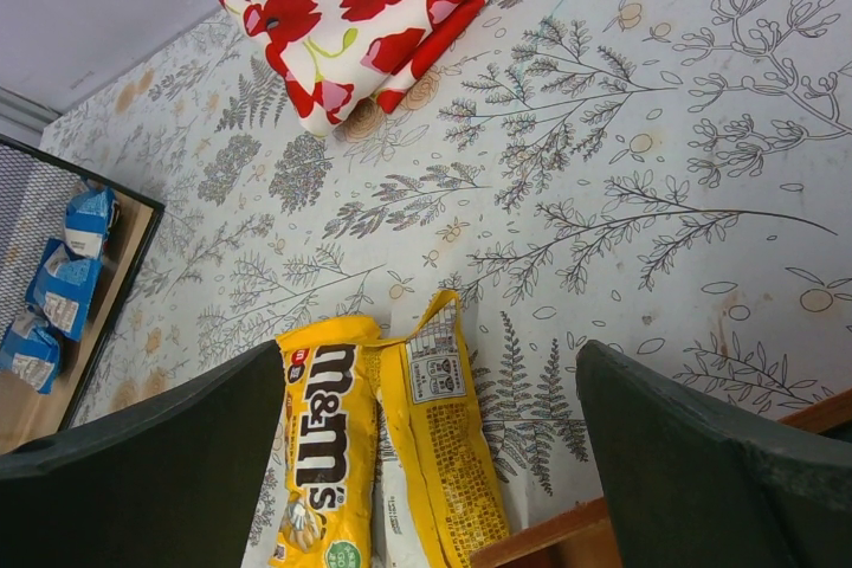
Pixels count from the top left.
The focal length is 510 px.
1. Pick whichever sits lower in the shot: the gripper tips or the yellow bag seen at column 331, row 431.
The yellow bag seen at column 331, row 431
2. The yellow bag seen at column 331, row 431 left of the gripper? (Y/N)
Y
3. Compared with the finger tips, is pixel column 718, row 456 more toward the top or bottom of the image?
Bottom
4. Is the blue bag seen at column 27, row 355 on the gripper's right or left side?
Left
